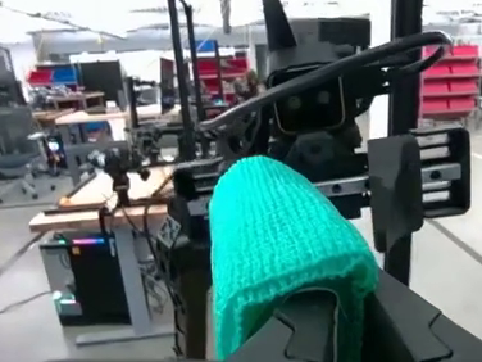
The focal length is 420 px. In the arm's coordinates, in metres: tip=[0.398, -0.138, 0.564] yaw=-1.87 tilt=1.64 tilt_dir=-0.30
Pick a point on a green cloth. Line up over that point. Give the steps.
Green cloth: pixel (287, 244)
Going straight down, the gripper lands at: (338, 281)
Gap right in the picture: about -0.012 m
Gap up in the picture: about -0.015 m (measured parallel to the ground, though from here the point appears above the landing spot)
Picture right, in the arm's axes = (cos(yaw), sin(yaw)) = (cos(-1.87), sin(-1.87)) = (-0.295, -0.956)
Picture up, in the arm's axes = (-sin(yaw), cos(yaw)) = (0.956, -0.295)
Move = gap right * picture right + gap up * picture up = -0.012 * (-0.295, -0.956) + (-0.015) * (0.956, -0.295) = (-0.011, 0.016) m
Goal = tip + move = (0.398, -0.138) + (-0.011, 0.016) = (0.387, -0.122) m
Distance to move = sqrt((-0.011)^2 + 0.016^2) = 0.019 m
Lined up before moving (within 0.02 m)? 0.019 < 0.02, so yes
